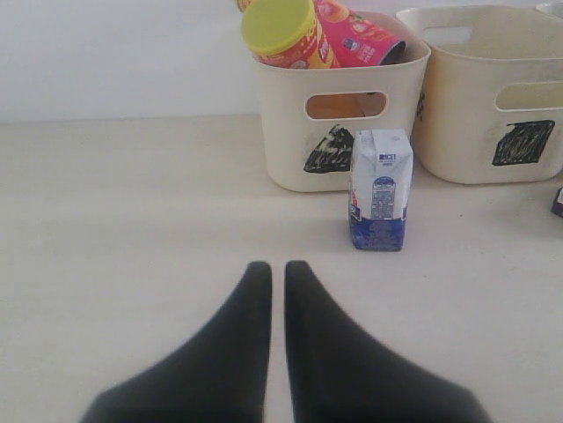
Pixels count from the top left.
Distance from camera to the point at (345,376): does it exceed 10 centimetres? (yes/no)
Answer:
No
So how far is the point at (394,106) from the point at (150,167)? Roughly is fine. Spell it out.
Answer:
Thirty-one centimetres
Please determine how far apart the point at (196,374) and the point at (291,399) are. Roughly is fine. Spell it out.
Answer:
Twenty-five centimetres
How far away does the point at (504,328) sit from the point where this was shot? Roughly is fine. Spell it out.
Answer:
Thirty-three centimetres
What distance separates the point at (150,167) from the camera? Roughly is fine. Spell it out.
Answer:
Fifty-six centimetres
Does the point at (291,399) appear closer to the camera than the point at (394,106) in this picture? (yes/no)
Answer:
Yes
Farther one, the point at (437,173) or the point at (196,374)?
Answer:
The point at (437,173)
